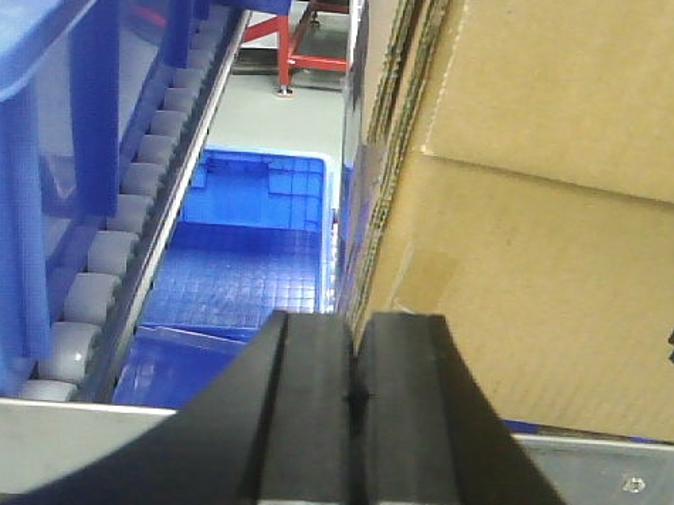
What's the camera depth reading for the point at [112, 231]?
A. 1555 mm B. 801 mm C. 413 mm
C

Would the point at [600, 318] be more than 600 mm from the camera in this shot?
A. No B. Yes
A

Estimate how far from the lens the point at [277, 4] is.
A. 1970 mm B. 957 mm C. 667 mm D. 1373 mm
C

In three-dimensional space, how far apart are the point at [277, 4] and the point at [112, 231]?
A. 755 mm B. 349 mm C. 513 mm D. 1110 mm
B

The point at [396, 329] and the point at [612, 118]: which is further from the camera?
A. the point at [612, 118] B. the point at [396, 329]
A

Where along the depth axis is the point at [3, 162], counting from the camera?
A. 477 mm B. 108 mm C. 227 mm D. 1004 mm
C

